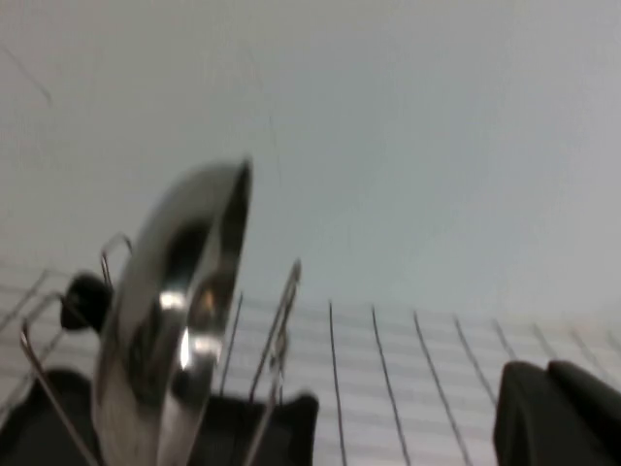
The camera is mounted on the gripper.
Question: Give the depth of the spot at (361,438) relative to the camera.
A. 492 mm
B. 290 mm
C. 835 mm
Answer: A.

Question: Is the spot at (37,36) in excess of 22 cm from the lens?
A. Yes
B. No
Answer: A.

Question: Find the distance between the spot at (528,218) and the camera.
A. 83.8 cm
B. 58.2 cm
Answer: B.

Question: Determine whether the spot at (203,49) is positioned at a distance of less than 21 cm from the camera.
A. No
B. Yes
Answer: A.

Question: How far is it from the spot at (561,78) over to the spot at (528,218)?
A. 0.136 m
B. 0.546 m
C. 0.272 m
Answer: A.

